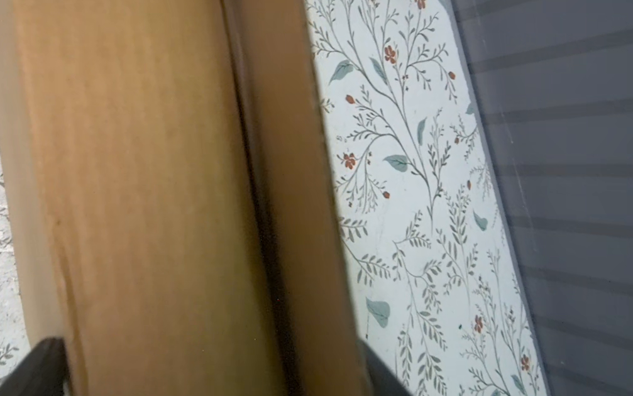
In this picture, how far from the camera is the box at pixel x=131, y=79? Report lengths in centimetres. 8 cm
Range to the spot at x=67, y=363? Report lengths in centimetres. 9 cm
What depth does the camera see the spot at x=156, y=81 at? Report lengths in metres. 0.09 m
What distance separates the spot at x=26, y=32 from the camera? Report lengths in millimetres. 70 mm
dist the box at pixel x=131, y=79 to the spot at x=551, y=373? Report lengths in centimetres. 65 cm
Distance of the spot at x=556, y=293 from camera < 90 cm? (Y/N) Y
